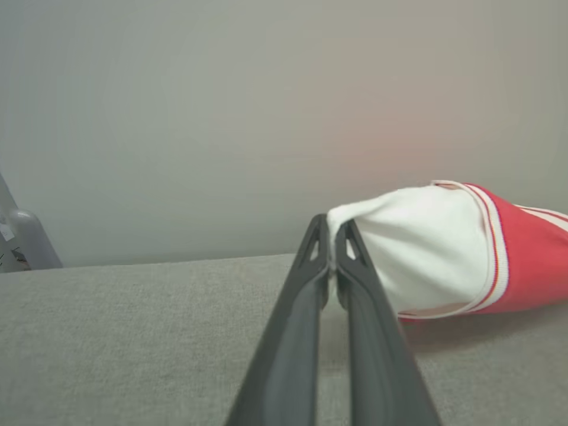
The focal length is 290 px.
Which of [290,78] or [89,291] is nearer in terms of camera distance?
[89,291]

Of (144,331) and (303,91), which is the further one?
(303,91)

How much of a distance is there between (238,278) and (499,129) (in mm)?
456

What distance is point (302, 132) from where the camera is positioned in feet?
1.370

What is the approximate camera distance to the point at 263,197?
466 mm

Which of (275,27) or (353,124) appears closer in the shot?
(275,27)

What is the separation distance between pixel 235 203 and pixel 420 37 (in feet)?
1.143

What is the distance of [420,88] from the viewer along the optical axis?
1.254 feet

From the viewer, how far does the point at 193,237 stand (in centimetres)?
48.4

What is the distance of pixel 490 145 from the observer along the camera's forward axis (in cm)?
43.4

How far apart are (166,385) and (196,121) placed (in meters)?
0.305

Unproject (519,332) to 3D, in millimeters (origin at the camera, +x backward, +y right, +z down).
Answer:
(-235, 212, 109)

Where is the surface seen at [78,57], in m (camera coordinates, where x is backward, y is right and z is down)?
(-0.330, -0.225, -0.171)

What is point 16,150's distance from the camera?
37.6cm

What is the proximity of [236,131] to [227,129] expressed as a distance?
1.3 cm

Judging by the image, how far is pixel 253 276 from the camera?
10.99 inches

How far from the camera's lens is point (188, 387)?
19.0 cm
